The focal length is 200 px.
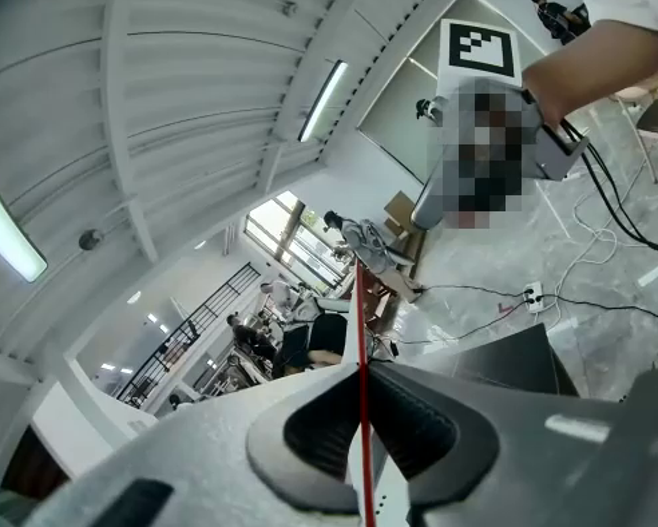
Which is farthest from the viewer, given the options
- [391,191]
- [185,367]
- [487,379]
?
[185,367]

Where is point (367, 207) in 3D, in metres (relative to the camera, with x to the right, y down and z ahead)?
(0.896, -1.343, 4.691)

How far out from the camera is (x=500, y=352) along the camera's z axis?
0.33 metres

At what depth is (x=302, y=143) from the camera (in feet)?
11.30

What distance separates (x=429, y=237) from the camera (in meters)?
3.58

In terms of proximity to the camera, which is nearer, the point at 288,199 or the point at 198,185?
the point at 198,185

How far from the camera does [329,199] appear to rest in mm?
5010

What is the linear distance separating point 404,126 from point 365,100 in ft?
3.04

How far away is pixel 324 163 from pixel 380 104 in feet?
5.92

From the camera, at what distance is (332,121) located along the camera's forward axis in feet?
11.69

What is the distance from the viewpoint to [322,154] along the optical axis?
173.15 inches

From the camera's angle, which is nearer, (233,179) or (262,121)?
(262,121)

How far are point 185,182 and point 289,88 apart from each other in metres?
1.61

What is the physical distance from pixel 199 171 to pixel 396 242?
4021 millimetres

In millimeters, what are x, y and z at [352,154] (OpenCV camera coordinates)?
(467, -2407, 4123)

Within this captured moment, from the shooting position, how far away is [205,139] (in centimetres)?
173.6

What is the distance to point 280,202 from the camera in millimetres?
5877

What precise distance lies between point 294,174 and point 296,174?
0.118 ft

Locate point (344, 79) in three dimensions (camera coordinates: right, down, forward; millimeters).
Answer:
(154, -3035, 2663)

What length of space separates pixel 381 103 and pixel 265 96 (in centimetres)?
263.6

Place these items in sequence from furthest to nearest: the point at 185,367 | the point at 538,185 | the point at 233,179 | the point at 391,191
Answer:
the point at 185,367 > the point at 391,191 > the point at 233,179 > the point at 538,185

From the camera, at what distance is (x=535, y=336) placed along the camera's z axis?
0.867ft

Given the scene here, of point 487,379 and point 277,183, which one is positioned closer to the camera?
point 487,379
